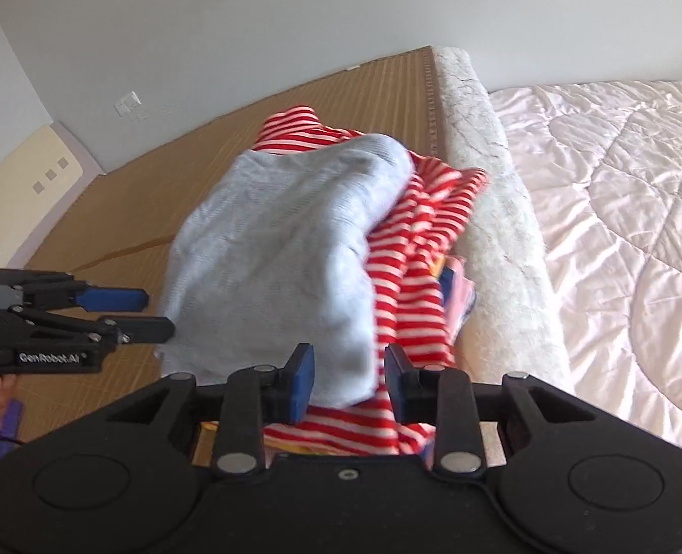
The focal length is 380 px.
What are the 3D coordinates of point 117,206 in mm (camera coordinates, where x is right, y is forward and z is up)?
(-885, 1293, 274)

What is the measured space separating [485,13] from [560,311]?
1150mm

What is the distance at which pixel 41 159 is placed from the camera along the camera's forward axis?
62.70 inches

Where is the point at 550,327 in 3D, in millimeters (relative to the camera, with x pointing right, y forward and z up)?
(250, 401, -61)

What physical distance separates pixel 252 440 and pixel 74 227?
1.835 metres

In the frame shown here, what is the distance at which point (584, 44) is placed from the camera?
1.066m

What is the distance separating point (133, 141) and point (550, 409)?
222.7 cm

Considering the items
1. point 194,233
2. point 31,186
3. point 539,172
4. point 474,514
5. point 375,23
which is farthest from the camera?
point 31,186

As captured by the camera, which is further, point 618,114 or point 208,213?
point 618,114

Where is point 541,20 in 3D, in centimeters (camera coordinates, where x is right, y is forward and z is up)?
(76.7, 104.8, 97.5)

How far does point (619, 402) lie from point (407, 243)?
0.558 meters

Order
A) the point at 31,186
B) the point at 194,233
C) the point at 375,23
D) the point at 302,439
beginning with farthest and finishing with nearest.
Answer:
the point at 31,186 > the point at 375,23 > the point at 194,233 > the point at 302,439

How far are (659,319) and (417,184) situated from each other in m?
0.663

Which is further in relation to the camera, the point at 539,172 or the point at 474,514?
the point at 539,172

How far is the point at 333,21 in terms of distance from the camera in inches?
47.72

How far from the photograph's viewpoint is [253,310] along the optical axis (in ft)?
0.670

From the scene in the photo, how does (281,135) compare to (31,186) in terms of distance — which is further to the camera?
(31,186)

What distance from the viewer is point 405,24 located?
46.60 inches

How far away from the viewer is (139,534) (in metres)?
0.038

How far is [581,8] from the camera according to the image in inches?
37.63

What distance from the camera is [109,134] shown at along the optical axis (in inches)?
69.11

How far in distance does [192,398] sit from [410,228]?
16.5cm

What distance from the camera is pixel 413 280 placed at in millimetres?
210
